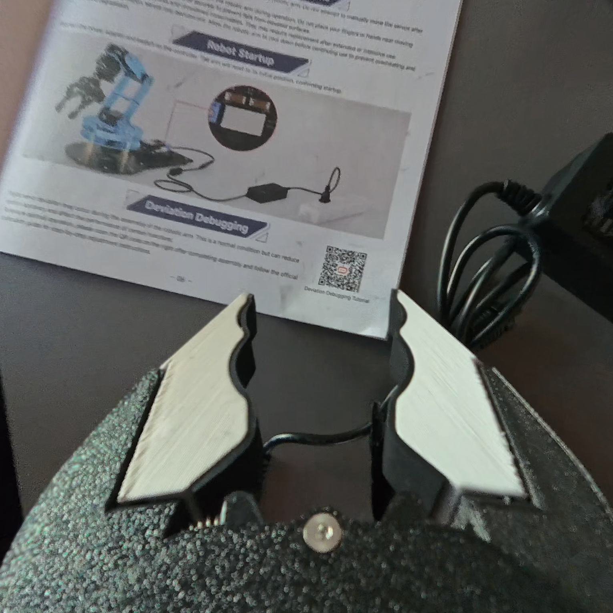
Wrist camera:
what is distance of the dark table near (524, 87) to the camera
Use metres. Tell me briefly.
The dark table near (524, 87) appears at a camera distance of 0.166 m.
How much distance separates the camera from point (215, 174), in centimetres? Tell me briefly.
In camera coordinates, point (215, 174) has a depth of 17.2 cm.
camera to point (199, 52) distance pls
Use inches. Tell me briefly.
From where the picture was taken, point (199, 52) is about 7.1 in away.
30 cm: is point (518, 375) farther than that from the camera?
No.
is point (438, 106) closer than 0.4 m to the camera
Yes.
